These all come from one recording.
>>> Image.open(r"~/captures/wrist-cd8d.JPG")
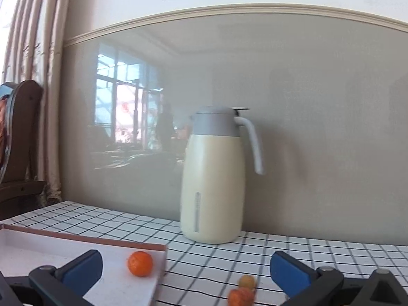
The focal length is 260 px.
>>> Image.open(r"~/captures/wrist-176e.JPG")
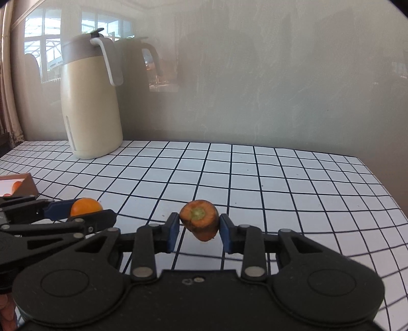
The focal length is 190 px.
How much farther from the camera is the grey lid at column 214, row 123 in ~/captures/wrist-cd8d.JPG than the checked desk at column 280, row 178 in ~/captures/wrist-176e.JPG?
20.0 cm
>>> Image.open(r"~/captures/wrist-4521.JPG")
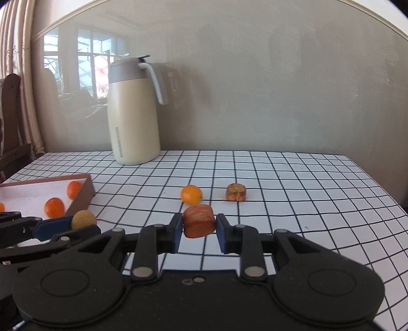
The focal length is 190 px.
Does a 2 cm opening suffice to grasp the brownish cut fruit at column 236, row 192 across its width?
No
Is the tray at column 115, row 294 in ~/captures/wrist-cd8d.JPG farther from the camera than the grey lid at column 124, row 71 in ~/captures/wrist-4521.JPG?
No
